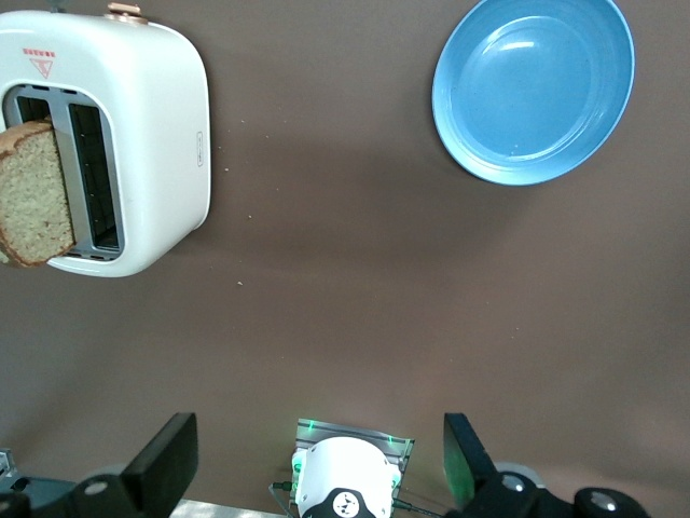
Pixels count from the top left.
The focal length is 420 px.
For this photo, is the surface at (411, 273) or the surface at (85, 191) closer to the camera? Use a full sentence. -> Measured from the camera, the closer of the surface at (411, 273) and the surface at (85, 191) is the surface at (85, 191).
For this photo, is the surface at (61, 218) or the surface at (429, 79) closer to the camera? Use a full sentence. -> Measured from the camera, the closer of the surface at (61, 218) and the surface at (429, 79) is the surface at (61, 218).
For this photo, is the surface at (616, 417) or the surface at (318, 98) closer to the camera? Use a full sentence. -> Measured from the camera, the closer of the surface at (616, 417) and the surface at (318, 98) is the surface at (318, 98).
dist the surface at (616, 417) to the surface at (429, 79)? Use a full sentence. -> The distance from the surface at (616, 417) to the surface at (429, 79) is 57.3 centimeters.
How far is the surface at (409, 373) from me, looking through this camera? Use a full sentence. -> The picture puts the surface at (409, 373) at a depth of 63.0 centimeters.
